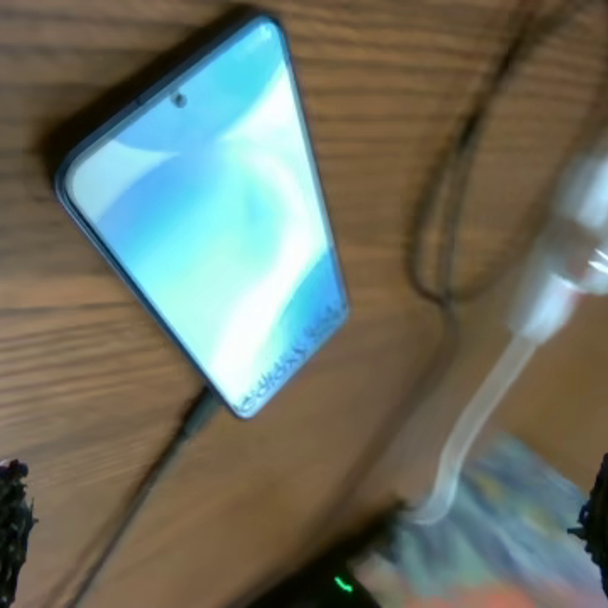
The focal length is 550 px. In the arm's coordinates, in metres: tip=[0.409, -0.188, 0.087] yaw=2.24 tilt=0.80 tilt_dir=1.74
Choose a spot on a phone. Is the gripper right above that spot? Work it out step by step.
Phone: at (188, 186)
Spot straight below the gripper: (45, 230)
Gap right in the picture ≈ 0.037 m
Gap up in the picture ≈ 0.004 m
Picture right, in the arm's axes = (cos(yaw), sin(yaw)) = (cos(2.24), sin(2.24)) = (-0.620, 0.784)
Picture up, in the arm's axes = (-sin(yaw), cos(yaw)) = (-0.784, -0.620)
Move = gap right × picture right + gap up × picture up = 0.037 × (-0.620, 0.784) + 0.004 × (-0.784, -0.620) = (-0.026, 0.027) m
Goal = tip + move = (0.409, -0.188) + (-0.026, 0.027) = (0.383, -0.161) m
Length of the move = √((-0.026)² + 0.027²) = 0.037 m
Lined up (within 0.02 m)? 0.037 ≥ 0.02, so no
